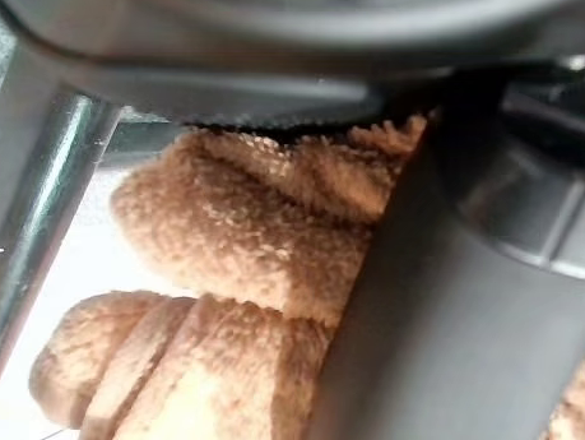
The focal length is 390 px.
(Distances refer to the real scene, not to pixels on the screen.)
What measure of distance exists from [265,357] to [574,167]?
0.065 metres

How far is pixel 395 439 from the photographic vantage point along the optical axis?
0.063 metres

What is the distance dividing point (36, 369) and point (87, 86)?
63 millimetres

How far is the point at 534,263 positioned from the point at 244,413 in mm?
64

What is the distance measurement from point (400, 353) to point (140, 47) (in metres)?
0.061

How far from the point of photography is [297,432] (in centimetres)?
8.2

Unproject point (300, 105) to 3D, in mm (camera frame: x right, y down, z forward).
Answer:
(1, -19, 66)

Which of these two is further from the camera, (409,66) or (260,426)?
(260,426)

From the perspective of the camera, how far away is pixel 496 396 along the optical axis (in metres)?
0.058

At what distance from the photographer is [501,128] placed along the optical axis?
5.3 cm

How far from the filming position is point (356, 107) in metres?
0.066

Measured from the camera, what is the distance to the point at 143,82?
0.065 metres

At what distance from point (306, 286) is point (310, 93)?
37 mm

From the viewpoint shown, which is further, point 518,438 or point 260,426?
point 260,426

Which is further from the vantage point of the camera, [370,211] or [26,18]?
[370,211]

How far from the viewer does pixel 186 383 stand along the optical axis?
7.8 centimetres

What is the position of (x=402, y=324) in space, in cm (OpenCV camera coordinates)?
(1.9, 1.8, 6.3)

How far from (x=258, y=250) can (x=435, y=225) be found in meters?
0.034

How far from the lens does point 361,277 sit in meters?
0.074

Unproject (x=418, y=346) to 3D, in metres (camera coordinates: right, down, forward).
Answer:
(0.021, 0.021, 0.061)

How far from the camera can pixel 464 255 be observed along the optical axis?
0.188 ft
